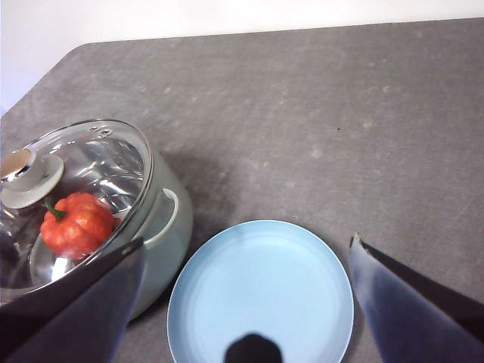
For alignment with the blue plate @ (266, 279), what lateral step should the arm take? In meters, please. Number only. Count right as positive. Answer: +0.022
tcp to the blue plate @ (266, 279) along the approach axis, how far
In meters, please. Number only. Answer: 0.211
